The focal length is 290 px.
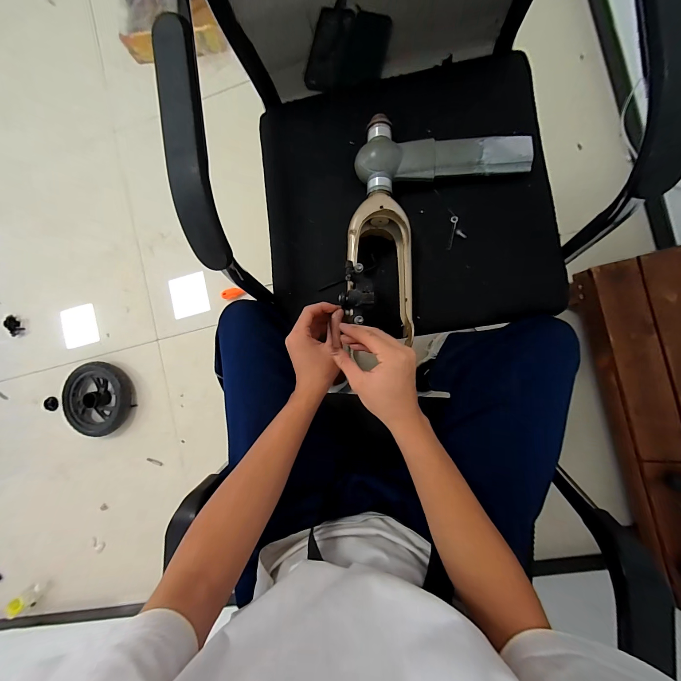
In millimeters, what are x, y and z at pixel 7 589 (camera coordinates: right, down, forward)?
(-1289, 966, 1140)

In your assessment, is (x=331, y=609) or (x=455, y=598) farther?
(x=455, y=598)

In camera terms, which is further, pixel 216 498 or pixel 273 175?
pixel 273 175

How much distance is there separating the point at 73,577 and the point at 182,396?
0.825 meters

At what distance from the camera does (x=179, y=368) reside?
109.5cm

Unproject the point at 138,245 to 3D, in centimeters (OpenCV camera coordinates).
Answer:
(-78.9, -37.0, 114.9)

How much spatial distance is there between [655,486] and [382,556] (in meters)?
0.726

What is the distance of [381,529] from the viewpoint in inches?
15.01

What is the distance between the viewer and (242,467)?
0.342m

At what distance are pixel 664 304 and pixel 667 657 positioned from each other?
684 mm

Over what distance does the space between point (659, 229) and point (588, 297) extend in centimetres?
30.1

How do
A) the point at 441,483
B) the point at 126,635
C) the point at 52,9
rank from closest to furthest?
the point at 126,635, the point at 441,483, the point at 52,9

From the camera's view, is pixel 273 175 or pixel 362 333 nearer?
pixel 362 333

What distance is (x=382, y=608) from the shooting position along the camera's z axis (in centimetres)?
25.3

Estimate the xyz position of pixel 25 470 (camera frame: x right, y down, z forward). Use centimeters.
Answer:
(-125.2, 51.7, 116.9)

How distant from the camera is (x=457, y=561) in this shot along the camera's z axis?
0.996 ft

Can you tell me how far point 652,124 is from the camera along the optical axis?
0.914 ft

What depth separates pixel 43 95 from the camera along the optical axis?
4.330 ft

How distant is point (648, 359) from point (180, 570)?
37.79 inches

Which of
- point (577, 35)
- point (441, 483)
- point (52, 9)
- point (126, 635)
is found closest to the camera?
point (126, 635)

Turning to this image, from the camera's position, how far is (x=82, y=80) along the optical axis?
1.311 meters

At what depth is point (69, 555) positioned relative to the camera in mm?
1121

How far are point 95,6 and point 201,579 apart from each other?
6.352ft
